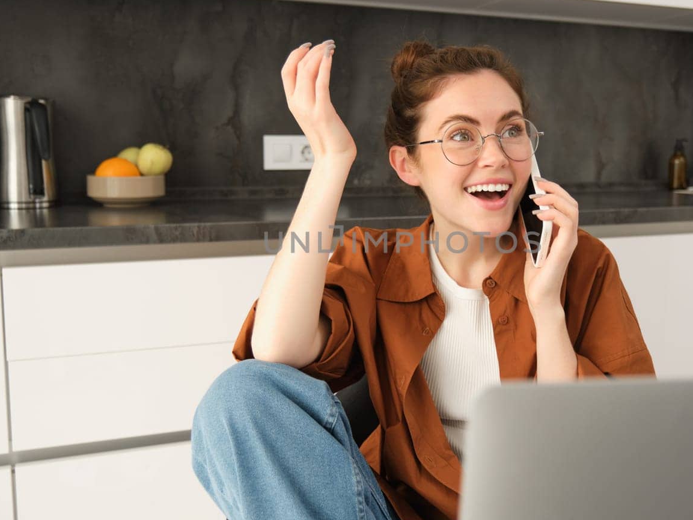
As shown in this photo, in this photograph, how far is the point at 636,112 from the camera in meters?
2.68

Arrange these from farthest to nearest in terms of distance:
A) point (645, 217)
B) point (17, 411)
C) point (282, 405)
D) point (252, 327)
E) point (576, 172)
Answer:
point (576, 172) → point (645, 217) → point (17, 411) → point (252, 327) → point (282, 405)

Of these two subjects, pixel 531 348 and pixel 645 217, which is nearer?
pixel 531 348

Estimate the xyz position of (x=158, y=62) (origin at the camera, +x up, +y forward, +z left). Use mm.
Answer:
(553, 2138, 525)

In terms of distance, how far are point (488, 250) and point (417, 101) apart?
27 centimetres

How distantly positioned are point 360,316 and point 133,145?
4.08 feet

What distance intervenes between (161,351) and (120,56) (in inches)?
36.3

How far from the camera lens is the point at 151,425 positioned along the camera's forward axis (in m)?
1.65

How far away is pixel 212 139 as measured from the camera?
2.21 meters

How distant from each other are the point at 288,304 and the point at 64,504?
88 centimetres

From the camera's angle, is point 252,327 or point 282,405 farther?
point 252,327

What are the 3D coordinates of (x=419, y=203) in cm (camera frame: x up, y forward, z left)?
(15, 196, -19)

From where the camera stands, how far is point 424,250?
1.22 meters

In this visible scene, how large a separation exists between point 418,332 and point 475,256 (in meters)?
0.17

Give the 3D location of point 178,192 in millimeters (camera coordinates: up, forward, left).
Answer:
(193, 2184, 476)

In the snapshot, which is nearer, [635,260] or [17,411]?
[17,411]

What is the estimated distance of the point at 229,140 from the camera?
2.23 meters

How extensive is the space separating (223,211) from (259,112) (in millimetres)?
485

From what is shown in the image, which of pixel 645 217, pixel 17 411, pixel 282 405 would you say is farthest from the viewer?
pixel 645 217

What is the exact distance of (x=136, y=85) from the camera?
2.12 metres

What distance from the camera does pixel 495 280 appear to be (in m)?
1.17

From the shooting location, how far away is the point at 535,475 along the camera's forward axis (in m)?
0.44

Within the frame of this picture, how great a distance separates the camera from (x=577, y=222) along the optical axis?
1051 mm
